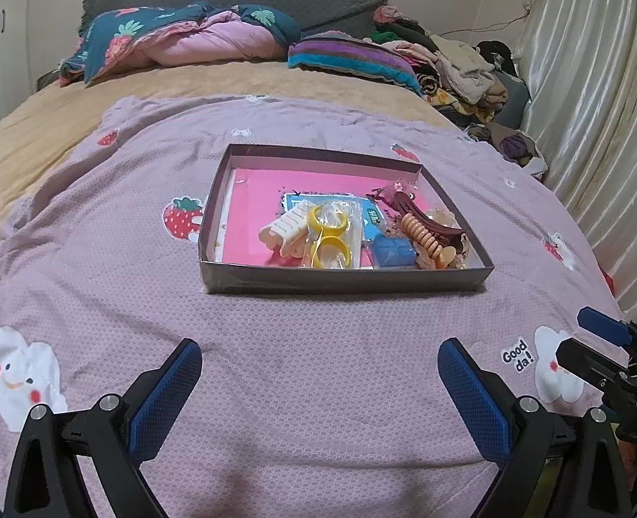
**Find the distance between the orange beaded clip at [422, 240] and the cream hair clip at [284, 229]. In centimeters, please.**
15 cm.

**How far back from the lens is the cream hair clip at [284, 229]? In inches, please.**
10 in.

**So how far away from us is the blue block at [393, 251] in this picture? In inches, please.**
11 in.

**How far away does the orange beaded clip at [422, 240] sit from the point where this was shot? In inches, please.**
12 in.

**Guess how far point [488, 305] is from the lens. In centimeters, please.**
29 cm.

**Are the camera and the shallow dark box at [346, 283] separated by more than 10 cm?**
Yes.

